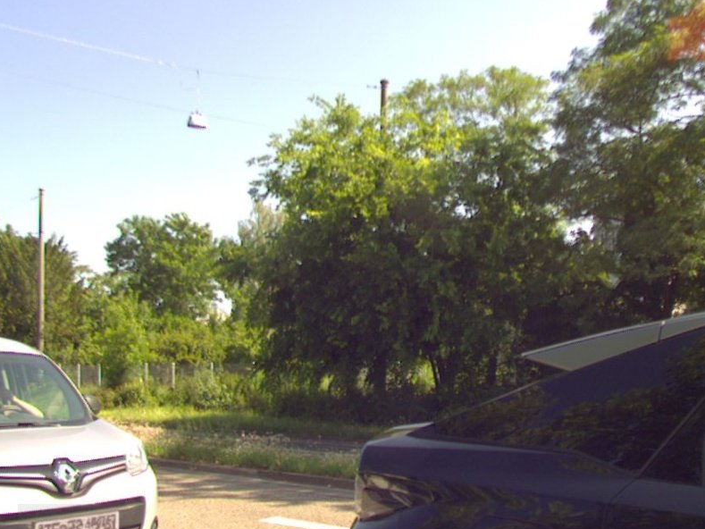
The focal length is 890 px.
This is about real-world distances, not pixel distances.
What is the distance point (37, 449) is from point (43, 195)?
1834 inches

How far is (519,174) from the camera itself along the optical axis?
75.9 feet

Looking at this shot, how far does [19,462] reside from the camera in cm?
528

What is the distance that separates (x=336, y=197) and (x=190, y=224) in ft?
141

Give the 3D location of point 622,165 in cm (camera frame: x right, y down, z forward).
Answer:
(543, -190, 1821)

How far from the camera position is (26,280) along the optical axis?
4923 centimetres

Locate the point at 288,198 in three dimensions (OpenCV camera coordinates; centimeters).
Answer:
(-188, -183, 2639)

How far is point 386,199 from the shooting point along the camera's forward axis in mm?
21762

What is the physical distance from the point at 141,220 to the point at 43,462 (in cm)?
6040

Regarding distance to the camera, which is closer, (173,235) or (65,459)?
(65,459)

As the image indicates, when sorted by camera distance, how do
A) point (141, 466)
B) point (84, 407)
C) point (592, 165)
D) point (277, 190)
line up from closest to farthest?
point (141, 466), point (84, 407), point (592, 165), point (277, 190)

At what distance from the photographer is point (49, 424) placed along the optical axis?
6.26 meters

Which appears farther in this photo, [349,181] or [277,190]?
[277,190]

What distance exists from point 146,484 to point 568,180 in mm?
17386

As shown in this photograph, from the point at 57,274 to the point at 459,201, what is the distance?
3318cm

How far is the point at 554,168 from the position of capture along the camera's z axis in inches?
787

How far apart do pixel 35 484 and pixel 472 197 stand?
53.7 feet

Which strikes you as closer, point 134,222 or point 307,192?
point 307,192

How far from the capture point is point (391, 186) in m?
22.4

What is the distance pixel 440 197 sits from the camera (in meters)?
21.1

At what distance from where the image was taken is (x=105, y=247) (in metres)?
63.7

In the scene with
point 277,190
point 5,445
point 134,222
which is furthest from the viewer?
point 134,222

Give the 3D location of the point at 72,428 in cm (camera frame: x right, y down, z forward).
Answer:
(-199, 113, 625)
